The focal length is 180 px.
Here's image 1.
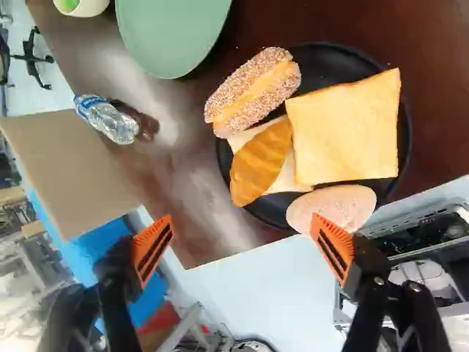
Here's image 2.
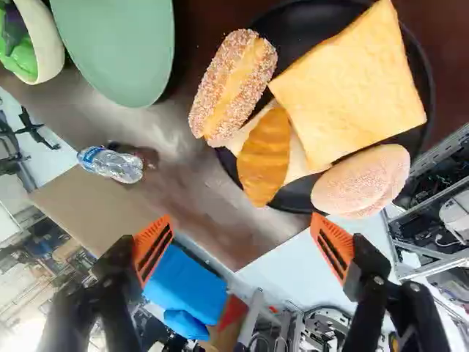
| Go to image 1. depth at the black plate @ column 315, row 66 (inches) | 8.2 |
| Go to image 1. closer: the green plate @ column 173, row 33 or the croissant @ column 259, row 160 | croissant |
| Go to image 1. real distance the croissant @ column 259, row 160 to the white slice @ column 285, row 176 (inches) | 2.1 |
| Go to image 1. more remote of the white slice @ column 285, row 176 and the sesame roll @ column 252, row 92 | white slice |
